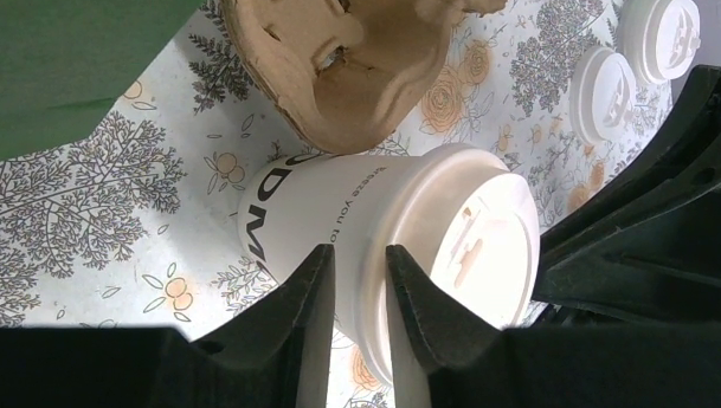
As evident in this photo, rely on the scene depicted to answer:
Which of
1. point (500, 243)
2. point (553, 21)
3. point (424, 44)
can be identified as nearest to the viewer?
point (500, 243)

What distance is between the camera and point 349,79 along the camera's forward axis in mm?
244

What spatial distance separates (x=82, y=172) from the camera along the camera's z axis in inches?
7.89

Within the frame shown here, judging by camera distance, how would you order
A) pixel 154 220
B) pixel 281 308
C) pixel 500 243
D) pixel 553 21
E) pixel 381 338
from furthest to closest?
pixel 553 21 > pixel 154 220 > pixel 500 243 > pixel 381 338 > pixel 281 308

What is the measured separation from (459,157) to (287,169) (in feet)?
0.30

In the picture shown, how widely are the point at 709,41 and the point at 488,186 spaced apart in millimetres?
605

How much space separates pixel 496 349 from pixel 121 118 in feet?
0.67

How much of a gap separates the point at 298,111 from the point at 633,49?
1.315 ft

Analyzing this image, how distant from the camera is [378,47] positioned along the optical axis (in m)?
0.26

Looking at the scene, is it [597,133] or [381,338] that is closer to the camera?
[381,338]

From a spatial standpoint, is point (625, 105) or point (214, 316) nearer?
point (214, 316)

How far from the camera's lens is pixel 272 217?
0.22 m

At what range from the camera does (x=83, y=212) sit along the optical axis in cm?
20.3

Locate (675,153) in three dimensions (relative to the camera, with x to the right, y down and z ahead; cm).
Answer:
(12.9, -2.1, 20.4)

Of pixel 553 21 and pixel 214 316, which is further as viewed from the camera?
pixel 553 21

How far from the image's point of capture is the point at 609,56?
0.43 metres

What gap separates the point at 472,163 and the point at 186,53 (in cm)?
13.2

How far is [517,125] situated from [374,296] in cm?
27.2

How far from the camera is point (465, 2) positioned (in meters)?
0.25

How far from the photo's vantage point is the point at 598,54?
434 millimetres

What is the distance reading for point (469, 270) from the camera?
175mm

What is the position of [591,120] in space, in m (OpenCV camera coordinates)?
(0.200, -0.073, 0.434)

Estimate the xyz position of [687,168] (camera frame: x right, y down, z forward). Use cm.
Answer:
(12.3, -1.3, 18.7)
